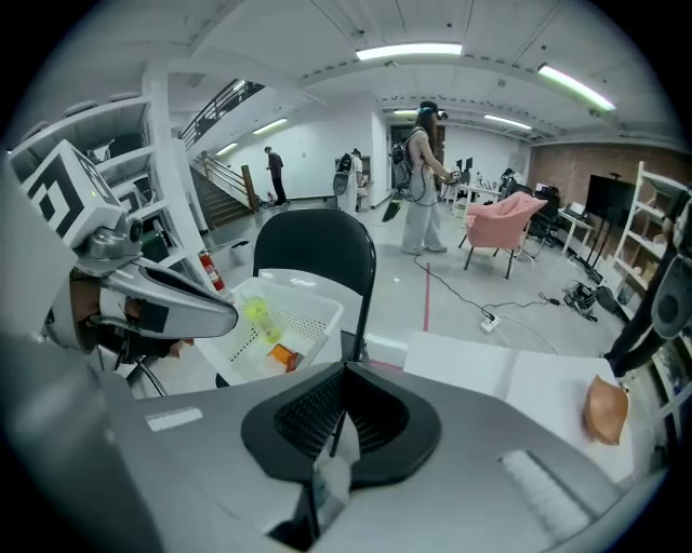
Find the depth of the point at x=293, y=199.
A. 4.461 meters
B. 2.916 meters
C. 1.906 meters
A. 4.461 meters
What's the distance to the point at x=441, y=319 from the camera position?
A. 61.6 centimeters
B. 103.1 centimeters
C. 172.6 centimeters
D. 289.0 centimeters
B. 103.1 centimeters
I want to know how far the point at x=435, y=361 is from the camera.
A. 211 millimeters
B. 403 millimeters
B. 403 millimeters
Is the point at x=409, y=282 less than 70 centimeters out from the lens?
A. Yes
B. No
B. No
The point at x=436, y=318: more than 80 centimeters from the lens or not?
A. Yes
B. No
A. Yes
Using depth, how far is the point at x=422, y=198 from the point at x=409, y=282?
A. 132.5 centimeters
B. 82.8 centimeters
B. 82.8 centimeters
